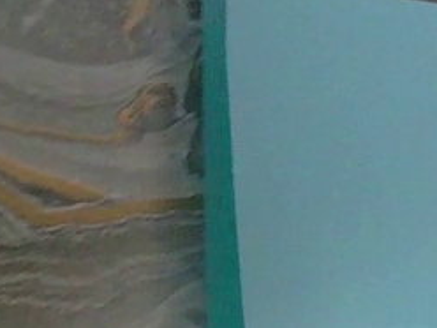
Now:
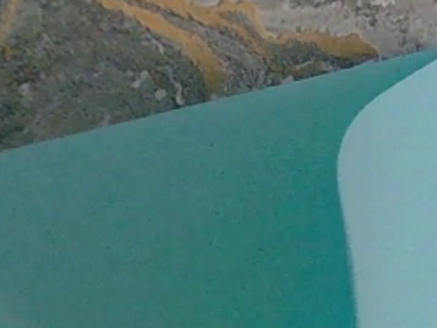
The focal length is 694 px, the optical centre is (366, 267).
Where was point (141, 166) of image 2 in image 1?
[93, 34]
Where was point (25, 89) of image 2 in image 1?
out of view
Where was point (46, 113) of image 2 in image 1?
out of view
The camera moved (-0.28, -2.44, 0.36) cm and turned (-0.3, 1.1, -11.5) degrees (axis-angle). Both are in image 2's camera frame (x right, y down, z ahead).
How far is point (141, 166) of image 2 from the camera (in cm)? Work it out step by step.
Same point in image 1: (93, 34)
Lens distortion: small
Corrected for the turn = (93, 34) rotated by (0.3, -1.1, 11.5) degrees = (130, -23)
Disparity in y = -23 - 166 = -189 px
Pixels from centre = -23 - 267 = -290 px
Depth = (focal length × move down - pixels from centre × move ahead) / disparity = (694 × (-2.44) - (-290) × 0.36) / (-189) = (-1693.36 - (-104.4)) / (-189) = -1588.96 / (-189) = 8.4 cm
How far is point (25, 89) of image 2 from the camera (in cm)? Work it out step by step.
Same point in image 1: out of view, so can't triangulate
Depth ≈ 7.3 cm
